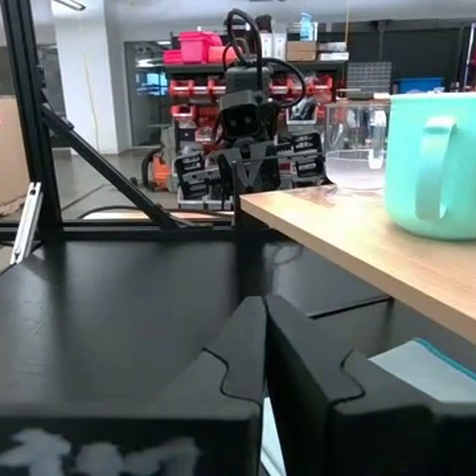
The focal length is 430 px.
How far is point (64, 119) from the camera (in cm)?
72.4
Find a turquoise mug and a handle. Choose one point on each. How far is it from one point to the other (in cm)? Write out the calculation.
Turquoise mug: pixel (460, 132), depth ≈ 24.2 cm
Handle: pixel (431, 209), depth ≈ 24.6 cm
Gap in the image plane ≈ 4.6 cm
Depth gap = 24.6 − 24.2 = 0.4 cm
Straight-line distance = √(gap in the image plane² + depth gap²) = √(4.6² + 0.4²) = 4.6 cm
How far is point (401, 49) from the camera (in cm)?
368.1
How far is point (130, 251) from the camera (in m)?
0.705
